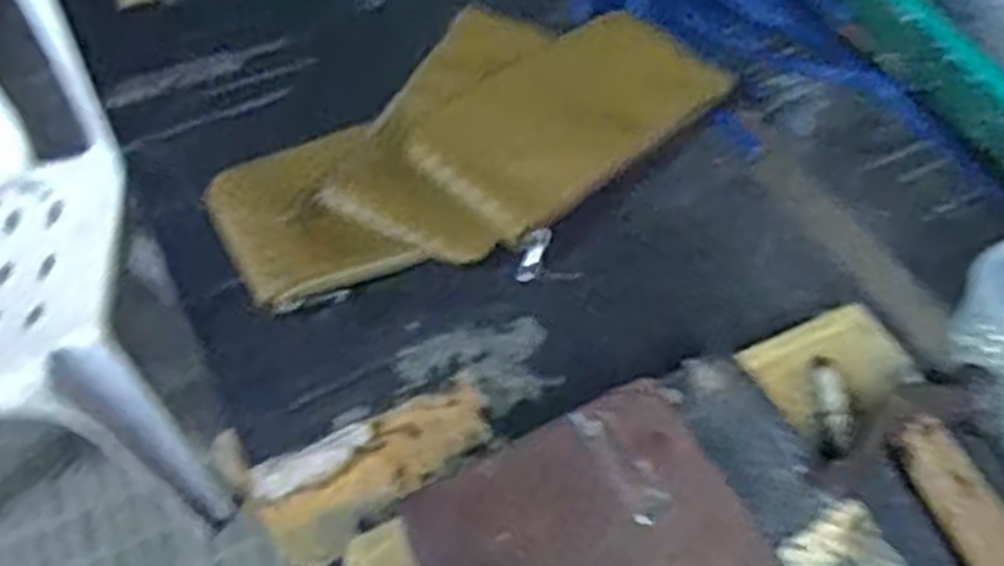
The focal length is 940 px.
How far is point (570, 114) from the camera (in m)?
0.593
